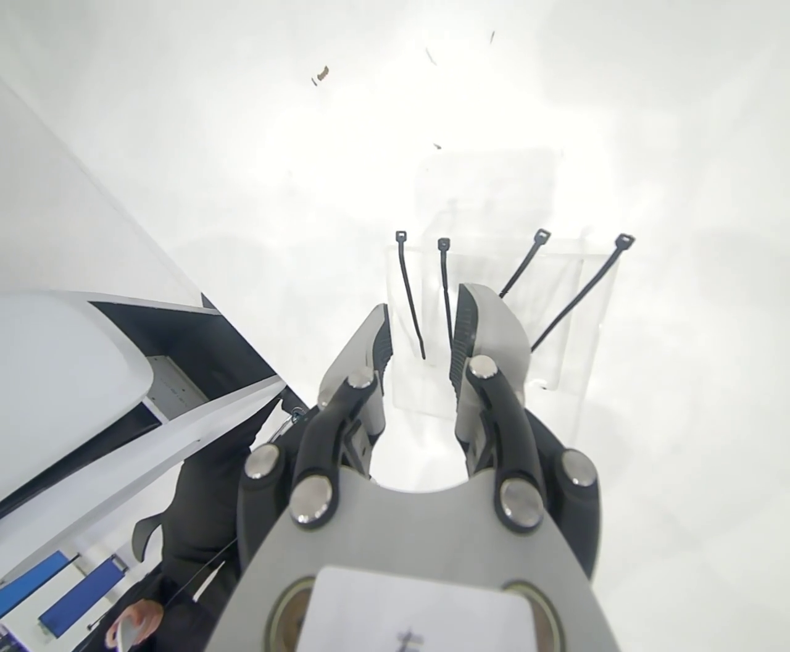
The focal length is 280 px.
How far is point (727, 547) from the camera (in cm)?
16.0
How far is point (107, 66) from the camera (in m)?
0.195
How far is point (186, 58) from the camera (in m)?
0.172
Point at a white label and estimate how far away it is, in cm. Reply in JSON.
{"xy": [358, 610], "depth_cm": 4.2}
